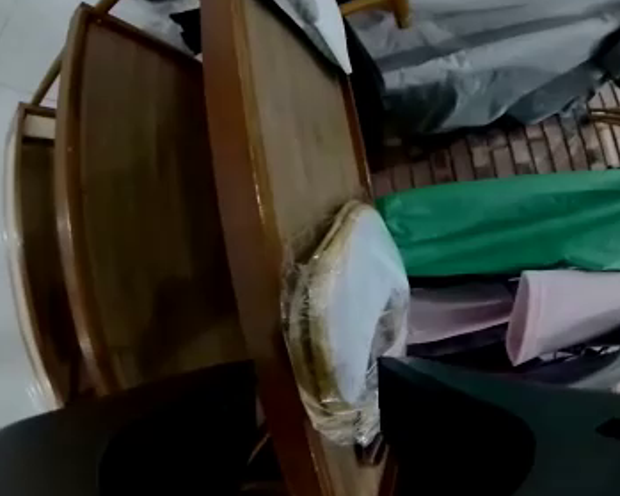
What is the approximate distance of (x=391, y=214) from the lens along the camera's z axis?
359 millimetres

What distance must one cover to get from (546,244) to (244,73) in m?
0.357

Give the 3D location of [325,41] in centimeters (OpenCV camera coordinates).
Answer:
(1.6, -22.0, 23.8)

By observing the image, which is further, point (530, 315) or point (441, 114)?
point (441, 114)

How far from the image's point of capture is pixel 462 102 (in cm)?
45.0

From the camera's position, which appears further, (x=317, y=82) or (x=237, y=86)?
(x=317, y=82)

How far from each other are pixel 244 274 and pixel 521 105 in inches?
31.04

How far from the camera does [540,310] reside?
0.796 ft

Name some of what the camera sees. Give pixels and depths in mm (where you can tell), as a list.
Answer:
- green garment (537, 221): 282 mm
- wooden cart shelf (272, 166)

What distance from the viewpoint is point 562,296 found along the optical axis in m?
0.232

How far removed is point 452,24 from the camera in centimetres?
34.4

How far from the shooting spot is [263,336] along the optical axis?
117mm

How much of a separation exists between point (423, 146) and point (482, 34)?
1.278 ft

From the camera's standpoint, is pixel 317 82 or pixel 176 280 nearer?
pixel 317 82

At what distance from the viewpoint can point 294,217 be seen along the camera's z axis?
0.538ft

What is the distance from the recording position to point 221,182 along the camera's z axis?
0.109m

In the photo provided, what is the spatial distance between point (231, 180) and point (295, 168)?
0.261ft

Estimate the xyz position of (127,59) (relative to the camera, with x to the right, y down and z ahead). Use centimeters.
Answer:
(-24.7, -24.6, 26.6)
